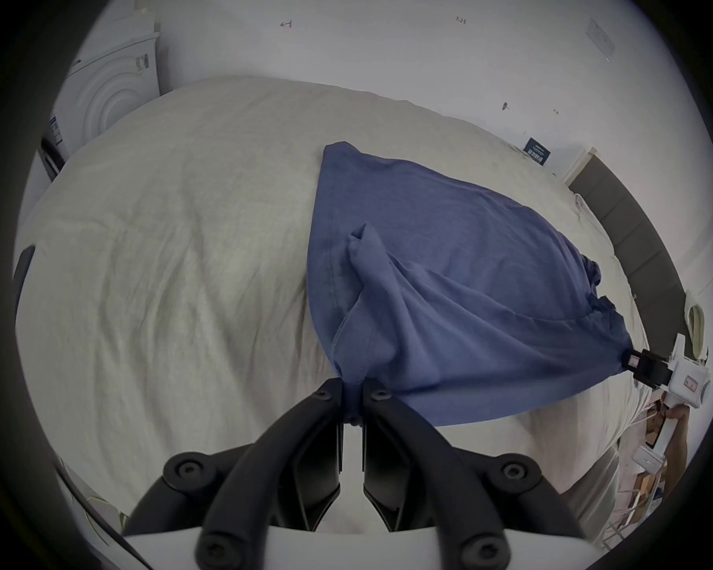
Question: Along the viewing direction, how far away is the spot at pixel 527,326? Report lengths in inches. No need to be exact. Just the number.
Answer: 8

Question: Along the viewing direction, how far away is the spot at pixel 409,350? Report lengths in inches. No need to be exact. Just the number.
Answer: 6

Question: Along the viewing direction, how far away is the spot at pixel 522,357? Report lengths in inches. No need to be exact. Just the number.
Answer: 7

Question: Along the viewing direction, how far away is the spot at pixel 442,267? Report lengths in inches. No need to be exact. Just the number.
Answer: 9

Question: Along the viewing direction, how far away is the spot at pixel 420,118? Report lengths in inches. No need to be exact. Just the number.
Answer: 22

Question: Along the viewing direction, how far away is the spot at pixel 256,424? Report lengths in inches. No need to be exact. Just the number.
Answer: 5

